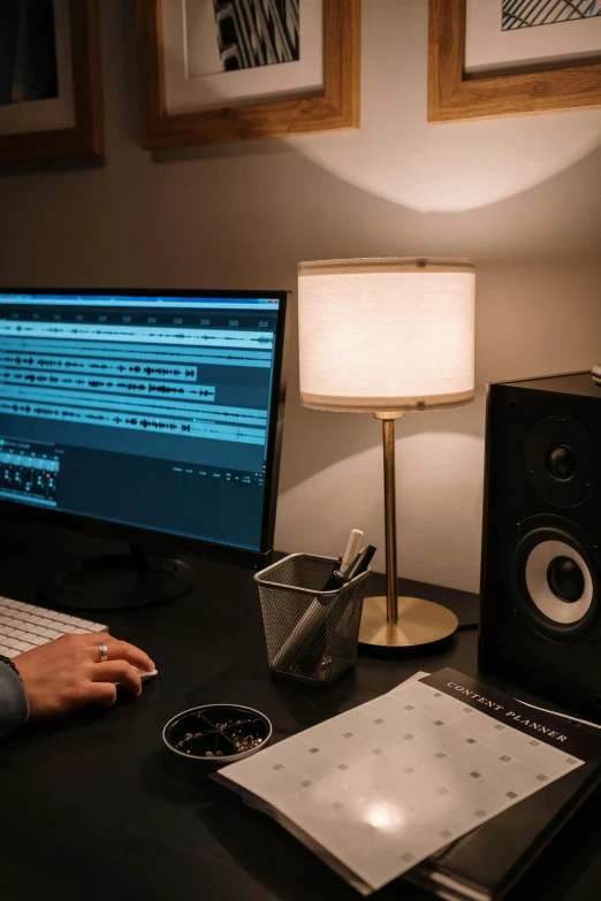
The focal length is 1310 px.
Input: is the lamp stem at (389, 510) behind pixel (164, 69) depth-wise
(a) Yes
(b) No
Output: b
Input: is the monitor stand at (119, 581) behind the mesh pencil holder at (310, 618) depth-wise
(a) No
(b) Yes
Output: b
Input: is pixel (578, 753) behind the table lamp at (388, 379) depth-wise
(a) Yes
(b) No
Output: b
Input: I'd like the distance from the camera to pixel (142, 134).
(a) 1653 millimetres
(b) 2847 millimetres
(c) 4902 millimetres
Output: a
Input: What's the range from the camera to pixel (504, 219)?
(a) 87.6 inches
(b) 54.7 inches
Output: b
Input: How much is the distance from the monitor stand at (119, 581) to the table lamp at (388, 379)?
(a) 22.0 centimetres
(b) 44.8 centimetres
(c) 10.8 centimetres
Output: b
